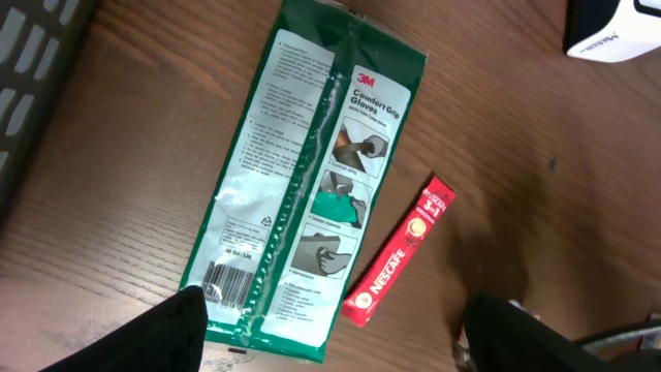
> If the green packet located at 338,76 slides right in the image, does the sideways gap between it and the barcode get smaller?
No.
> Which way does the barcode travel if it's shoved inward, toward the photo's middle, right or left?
Right.
